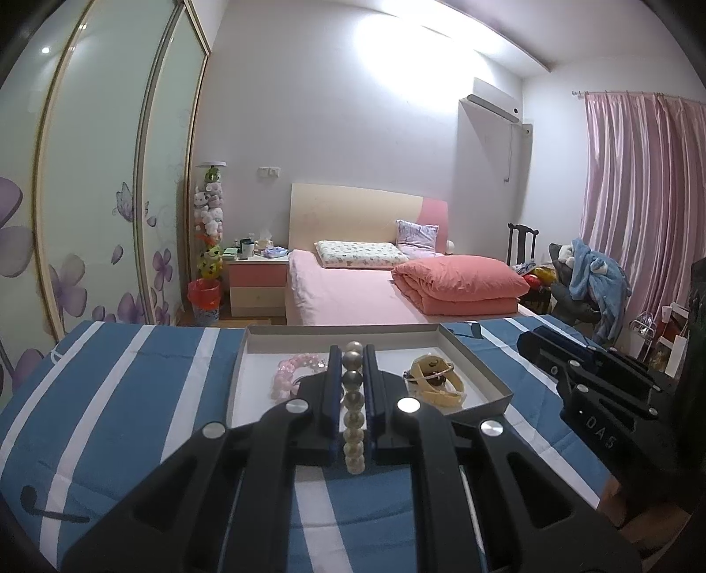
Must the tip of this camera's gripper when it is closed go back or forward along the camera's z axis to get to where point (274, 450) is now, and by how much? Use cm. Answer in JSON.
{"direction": "back", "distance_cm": 7.4}

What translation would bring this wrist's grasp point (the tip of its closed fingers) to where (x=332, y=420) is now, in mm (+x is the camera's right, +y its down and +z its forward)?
(-5, 4, -58)

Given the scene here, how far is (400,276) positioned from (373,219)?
818mm

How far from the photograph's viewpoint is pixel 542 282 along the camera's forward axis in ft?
6.59

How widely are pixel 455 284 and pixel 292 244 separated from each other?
4.524 feet

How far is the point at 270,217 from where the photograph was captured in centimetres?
212.3

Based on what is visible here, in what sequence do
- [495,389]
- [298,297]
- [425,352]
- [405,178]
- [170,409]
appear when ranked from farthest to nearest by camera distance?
[405,178]
[298,297]
[425,352]
[495,389]
[170,409]

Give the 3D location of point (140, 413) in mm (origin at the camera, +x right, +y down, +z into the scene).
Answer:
(-243, 145, 214)

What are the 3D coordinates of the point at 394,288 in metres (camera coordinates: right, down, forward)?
(0.257, 0.003, 1.647)

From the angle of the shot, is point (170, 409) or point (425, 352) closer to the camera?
point (170, 409)

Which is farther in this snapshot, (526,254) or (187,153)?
(526,254)

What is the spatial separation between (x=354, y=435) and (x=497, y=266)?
1.59 m

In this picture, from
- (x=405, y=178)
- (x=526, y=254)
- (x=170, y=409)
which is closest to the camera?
(x=170, y=409)

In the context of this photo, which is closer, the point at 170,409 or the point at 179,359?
the point at 170,409

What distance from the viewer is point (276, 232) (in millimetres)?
2177

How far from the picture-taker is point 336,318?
1211mm

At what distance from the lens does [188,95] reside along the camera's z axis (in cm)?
137.1

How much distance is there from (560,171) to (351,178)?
88.17 inches

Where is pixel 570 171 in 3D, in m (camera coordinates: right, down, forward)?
(2.241, -1.190, 1.907)

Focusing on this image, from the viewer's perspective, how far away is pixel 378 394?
3.33 inches

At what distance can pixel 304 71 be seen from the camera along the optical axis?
68.93 inches

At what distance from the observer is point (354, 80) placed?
1889mm

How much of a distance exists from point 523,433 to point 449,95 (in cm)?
296.3

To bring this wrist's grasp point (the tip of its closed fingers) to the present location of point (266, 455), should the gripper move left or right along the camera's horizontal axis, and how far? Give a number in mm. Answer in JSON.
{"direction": "left", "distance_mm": 20}

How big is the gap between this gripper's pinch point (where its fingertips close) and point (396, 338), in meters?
0.32

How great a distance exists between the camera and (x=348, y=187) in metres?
2.20

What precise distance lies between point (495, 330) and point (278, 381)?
46.1 centimetres
